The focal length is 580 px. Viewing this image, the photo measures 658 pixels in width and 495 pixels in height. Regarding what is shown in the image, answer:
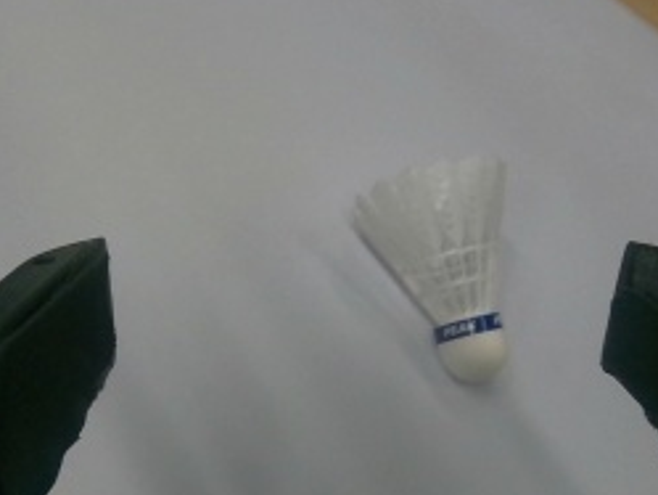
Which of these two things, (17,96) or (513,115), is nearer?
(17,96)

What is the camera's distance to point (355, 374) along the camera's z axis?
222 millimetres

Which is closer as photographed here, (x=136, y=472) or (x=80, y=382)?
(x=80, y=382)

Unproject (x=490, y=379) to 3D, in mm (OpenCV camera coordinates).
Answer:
(63, 52, 230)

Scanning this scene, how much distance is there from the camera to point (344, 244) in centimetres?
25.1

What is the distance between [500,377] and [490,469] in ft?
0.120

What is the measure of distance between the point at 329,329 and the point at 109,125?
140 mm

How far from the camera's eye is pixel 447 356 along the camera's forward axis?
8.45 inches

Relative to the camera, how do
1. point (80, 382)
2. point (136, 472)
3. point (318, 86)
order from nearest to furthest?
point (80, 382) < point (136, 472) < point (318, 86)

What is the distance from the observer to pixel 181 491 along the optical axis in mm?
190

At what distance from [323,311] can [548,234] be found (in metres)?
0.117

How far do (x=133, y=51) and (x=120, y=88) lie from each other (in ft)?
0.089

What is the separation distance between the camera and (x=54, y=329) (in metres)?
0.071

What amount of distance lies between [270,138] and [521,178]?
126 millimetres

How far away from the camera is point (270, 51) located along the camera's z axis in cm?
30.7

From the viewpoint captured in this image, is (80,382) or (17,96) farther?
(17,96)

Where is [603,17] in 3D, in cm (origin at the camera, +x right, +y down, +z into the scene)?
(18.0, -15.1, 38.1)

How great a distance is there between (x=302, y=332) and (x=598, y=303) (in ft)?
0.437

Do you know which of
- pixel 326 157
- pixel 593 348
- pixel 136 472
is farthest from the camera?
pixel 326 157

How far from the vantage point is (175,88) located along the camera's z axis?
0.281 metres

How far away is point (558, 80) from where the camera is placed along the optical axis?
1.102ft

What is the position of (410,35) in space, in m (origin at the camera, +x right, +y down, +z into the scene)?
(0.047, -0.123, 0.335)

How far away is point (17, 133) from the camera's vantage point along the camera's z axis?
251 mm
